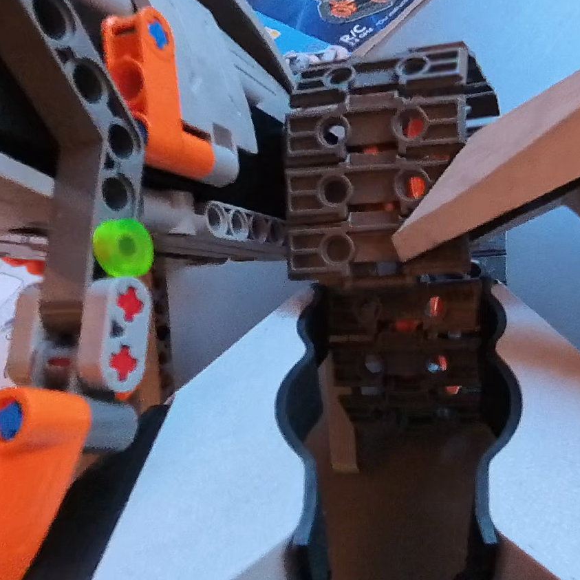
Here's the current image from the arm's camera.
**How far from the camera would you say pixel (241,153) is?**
4.8 in.

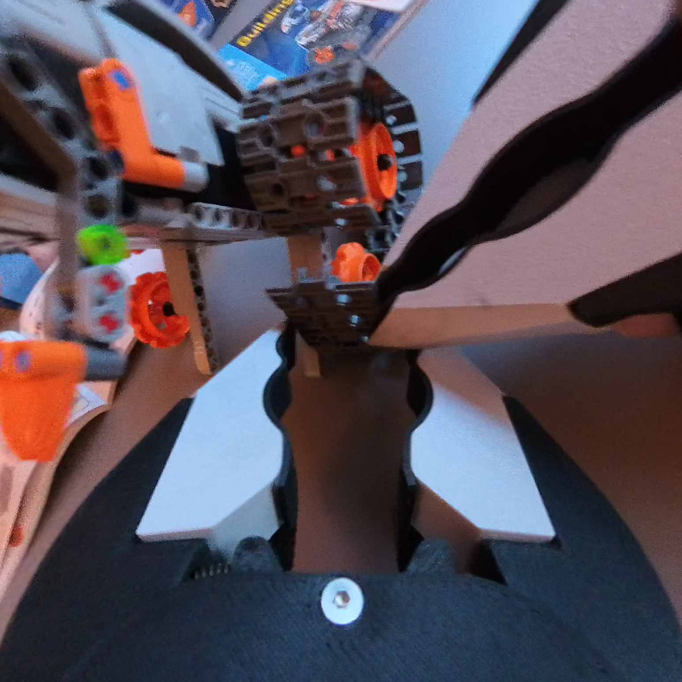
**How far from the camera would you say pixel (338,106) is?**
3.9 in.

